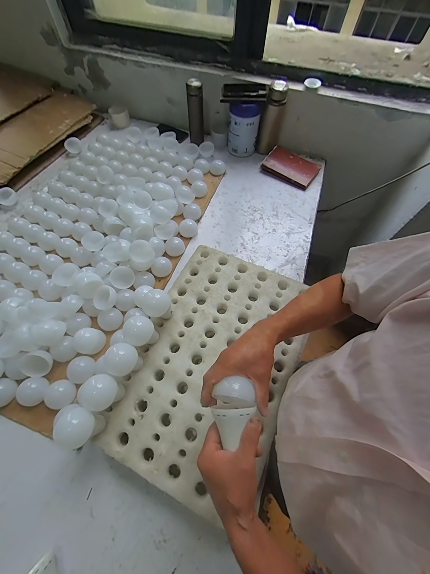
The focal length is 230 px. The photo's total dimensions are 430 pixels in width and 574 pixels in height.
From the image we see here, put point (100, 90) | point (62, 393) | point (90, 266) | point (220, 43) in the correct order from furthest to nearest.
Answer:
point (100, 90) > point (220, 43) > point (90, 266) > point (62, 393)

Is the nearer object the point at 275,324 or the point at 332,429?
the point at 332,429

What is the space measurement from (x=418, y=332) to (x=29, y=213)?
3.557 feet

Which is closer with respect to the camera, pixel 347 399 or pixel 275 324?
pixel 347 399

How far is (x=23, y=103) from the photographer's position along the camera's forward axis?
1031 millimetres

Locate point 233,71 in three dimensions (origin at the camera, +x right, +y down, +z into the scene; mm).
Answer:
(71, -830, 886)

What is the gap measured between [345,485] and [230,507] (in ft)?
0.43

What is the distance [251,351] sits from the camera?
1.129 ft

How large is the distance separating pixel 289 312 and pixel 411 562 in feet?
0.89

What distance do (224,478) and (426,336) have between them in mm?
271

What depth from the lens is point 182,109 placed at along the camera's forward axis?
1049 mm

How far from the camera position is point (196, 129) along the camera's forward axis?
38.69 inches

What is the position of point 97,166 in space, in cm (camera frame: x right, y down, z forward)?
(-48.0, -49.2, 93.5)

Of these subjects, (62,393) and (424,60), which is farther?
(424,60)

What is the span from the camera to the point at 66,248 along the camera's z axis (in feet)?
2.47

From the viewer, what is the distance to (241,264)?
0.67 metres

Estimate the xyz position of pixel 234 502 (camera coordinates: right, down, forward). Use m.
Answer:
(0.023, 0.243, 0.259)

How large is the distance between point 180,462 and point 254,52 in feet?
4.26

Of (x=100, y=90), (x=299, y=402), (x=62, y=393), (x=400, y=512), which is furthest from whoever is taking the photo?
(x=100, y=90)

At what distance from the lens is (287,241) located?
802 millimetres

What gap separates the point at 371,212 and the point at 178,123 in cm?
102.8

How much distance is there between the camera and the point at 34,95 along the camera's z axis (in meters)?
1.05

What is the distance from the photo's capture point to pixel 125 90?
108.0 centimetres
